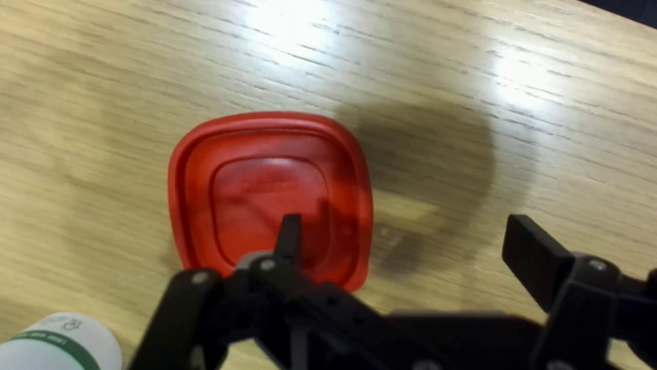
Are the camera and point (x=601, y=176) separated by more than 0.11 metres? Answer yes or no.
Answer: Yes
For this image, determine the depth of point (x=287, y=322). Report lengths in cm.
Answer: 9.8 centimetres
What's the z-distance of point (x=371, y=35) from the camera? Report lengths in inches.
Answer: 7.6 inches
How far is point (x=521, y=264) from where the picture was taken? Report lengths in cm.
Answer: 14.6 centimetres
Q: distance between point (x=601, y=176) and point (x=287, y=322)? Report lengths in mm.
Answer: 194 millimetres
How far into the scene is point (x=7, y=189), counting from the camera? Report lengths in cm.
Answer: 22.6 centimetres
